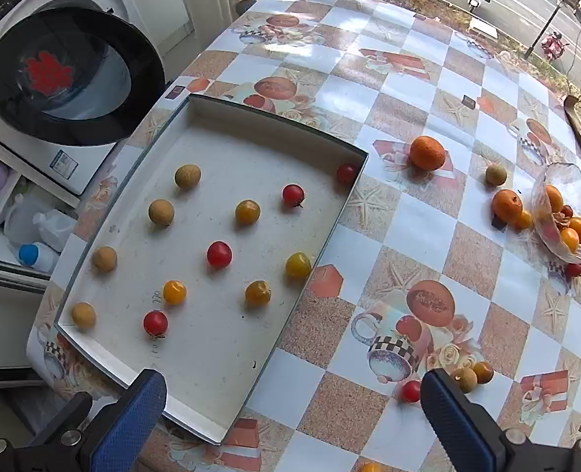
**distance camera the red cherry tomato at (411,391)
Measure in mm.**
Approx. 223 millimetres.

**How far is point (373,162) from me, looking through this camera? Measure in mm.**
Approx. 308 millimetres.

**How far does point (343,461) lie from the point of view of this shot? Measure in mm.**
Approx. 216 millimetres.

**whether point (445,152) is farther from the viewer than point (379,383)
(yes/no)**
Yes.

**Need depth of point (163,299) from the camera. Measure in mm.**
Approx. 264 millimetres.

